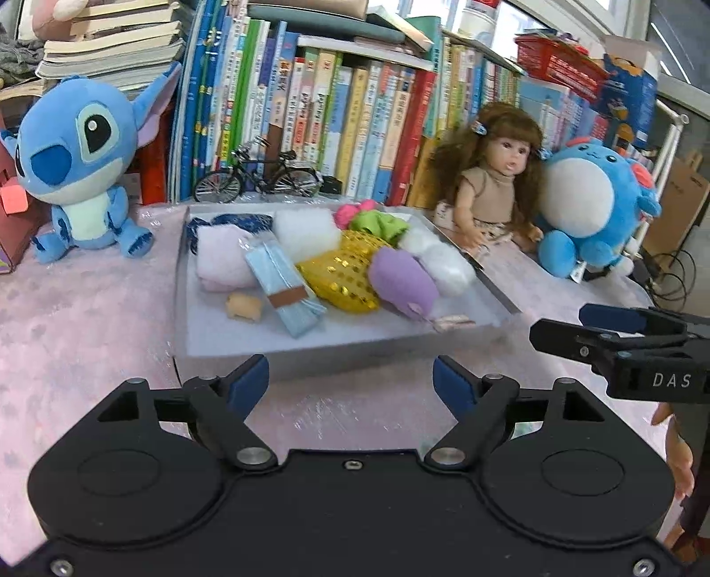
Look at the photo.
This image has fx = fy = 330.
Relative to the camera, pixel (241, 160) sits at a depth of 38.2 cm.
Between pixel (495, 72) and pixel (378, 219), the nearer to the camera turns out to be pixel (378, 219).
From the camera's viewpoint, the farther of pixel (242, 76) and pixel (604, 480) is pixel (242, 76).
